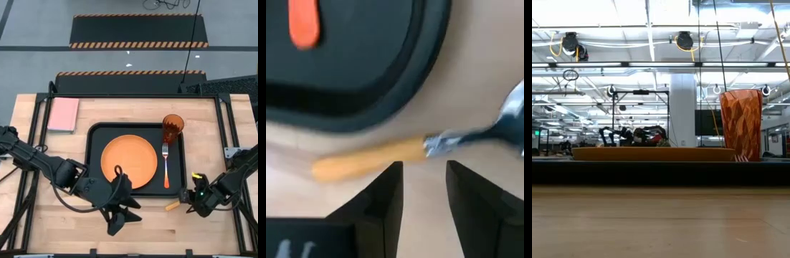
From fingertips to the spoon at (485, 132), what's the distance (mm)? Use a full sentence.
Right now, the spoon at (485, 132) is 34 millimetres from the gripper tips.
